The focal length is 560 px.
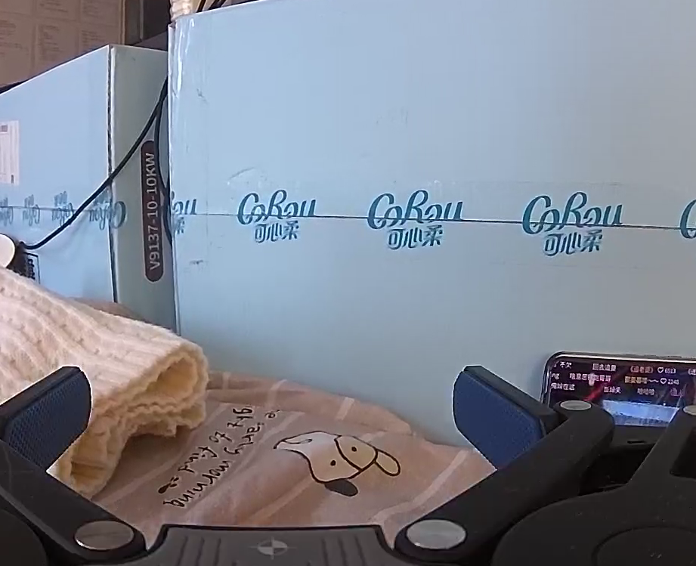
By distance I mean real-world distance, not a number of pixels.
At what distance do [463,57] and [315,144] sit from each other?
0.334 ft

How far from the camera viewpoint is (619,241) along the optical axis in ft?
0.89

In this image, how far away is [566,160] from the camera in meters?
0.28

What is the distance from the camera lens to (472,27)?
0.28m

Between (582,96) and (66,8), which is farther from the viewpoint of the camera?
(66,8)

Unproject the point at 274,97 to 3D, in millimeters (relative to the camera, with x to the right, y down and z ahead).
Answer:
(-44, -114, 332)

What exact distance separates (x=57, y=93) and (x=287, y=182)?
29.0 cm

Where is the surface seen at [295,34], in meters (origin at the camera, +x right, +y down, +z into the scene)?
(-0.029, -0.151, 0.319)

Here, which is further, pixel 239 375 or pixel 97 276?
pixel 97 276

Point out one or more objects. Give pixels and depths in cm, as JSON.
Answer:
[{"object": "phone", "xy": [677, 399], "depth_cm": 25.8}]

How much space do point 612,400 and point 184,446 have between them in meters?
0.23

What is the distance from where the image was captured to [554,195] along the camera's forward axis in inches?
11.05

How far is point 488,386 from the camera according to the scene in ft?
0.40

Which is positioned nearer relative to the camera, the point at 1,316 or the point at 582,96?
the point at 582,96

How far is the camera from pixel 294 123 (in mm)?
329

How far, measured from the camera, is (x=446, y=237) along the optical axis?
306 millimetres

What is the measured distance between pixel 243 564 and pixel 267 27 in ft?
1.09

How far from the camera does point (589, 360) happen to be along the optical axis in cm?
28.1
